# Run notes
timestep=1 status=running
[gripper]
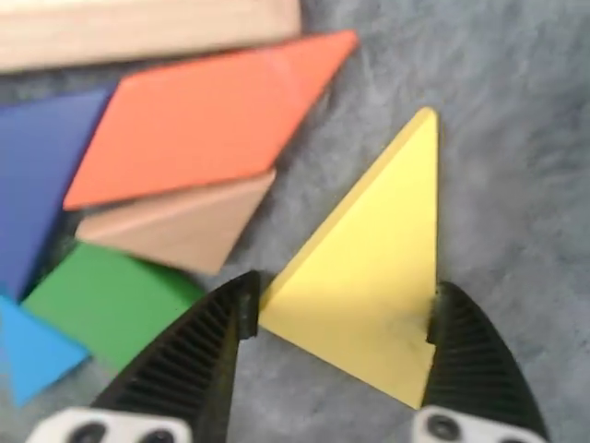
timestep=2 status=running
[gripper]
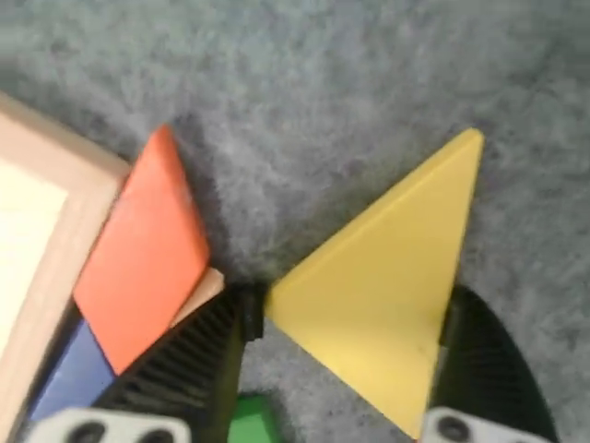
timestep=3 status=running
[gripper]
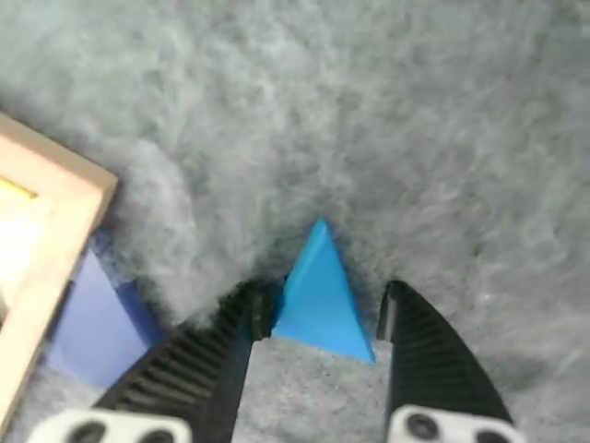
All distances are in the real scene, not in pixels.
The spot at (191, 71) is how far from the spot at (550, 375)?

Looks like 14 cm.

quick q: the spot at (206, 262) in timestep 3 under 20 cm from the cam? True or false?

True

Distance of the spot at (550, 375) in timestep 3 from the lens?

It's about 13 cm away.

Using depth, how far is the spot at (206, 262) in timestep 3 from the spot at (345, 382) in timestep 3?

I get 6 cm.

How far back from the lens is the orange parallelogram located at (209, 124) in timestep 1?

I'd say 9 cm.

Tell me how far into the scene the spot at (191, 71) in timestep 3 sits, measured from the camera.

Maybe 10 cm.

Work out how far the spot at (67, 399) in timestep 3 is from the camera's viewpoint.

The spot at (67, 399) in timestep 3 sits about 14 cm away.

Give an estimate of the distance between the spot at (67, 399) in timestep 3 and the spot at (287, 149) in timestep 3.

About 11 cm, straight-line.

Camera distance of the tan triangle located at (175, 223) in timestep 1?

Depth: 10 cm.

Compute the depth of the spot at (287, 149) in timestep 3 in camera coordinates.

The depth is 10 cm.

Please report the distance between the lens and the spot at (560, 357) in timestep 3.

Maybe 13 cm.

